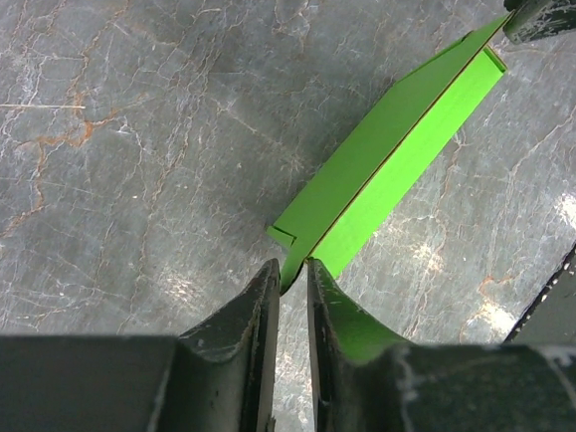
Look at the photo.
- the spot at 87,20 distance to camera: 22.0cm
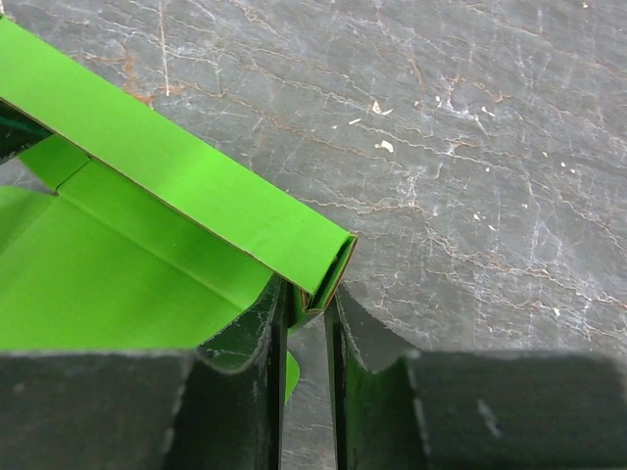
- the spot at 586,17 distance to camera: 28.5cm
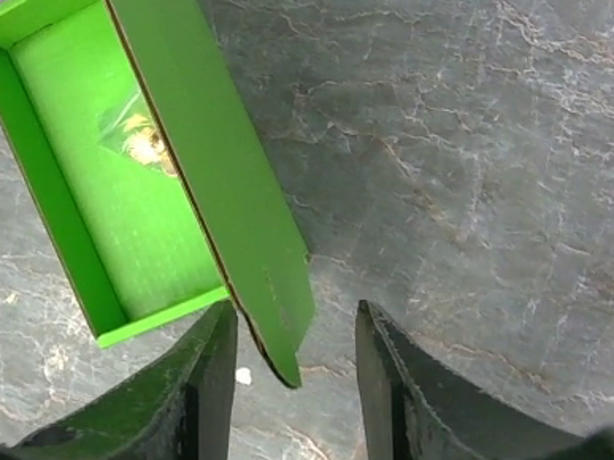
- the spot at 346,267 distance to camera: 23.3cm
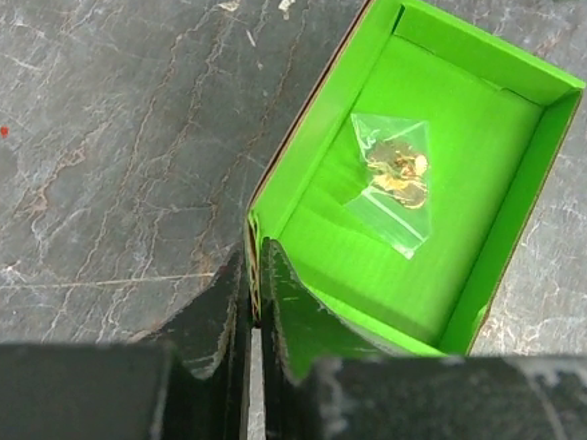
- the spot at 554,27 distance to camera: 24.7cm
